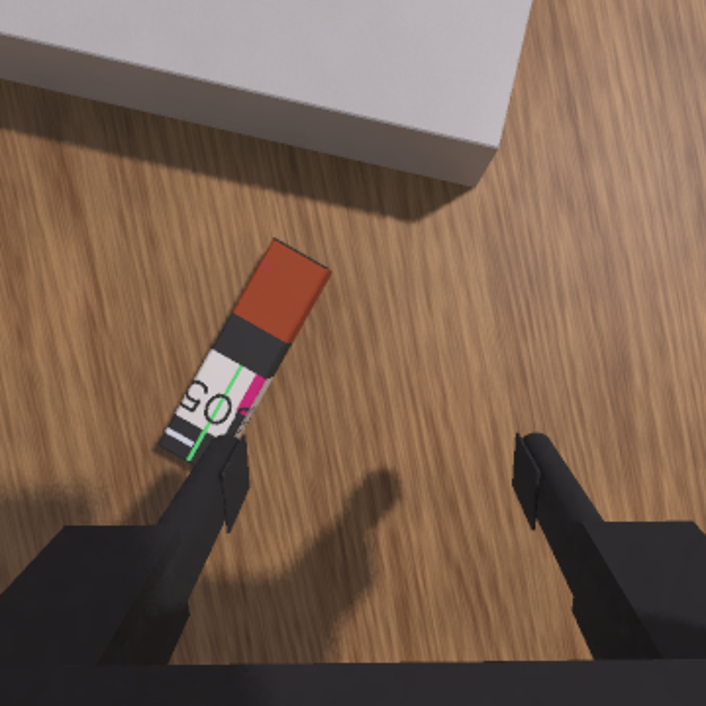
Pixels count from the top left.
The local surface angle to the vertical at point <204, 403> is 90 degrees.
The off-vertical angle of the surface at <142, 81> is 0 degrees.
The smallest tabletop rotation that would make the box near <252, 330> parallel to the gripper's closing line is 60 degrees.
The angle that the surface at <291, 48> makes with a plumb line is 90 degrees.
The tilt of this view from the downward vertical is 4 degrees.
